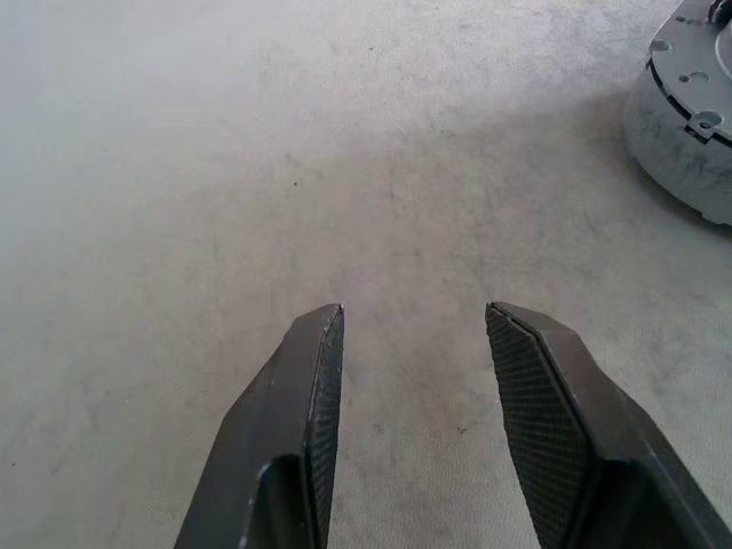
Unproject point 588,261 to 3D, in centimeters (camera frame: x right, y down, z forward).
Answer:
(6.5, -0.4, 13.0)

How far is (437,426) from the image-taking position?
106 millimetres

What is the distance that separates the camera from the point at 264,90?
19.5cm

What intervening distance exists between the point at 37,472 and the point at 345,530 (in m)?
0.080

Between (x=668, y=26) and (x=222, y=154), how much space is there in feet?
0.518

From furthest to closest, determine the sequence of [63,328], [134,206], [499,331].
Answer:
[134,206], [63,328], [499,331]

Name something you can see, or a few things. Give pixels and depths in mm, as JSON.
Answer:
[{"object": "motor housing", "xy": [686, 137], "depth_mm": 123}]

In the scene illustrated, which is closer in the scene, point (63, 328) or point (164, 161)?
point (63, 328)

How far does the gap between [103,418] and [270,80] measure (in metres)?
0.150

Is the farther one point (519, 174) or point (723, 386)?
point (519, 174)

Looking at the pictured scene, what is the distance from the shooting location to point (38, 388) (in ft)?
0.400

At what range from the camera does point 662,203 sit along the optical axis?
140 mm

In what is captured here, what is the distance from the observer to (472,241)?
0.139 m

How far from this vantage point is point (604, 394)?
6.4 cm

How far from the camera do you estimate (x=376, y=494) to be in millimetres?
99

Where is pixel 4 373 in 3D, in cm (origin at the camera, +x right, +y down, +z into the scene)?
(-10.2, 2.8, 12.5)

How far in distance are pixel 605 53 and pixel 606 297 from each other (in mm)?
118

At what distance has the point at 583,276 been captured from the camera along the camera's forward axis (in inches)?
5.04
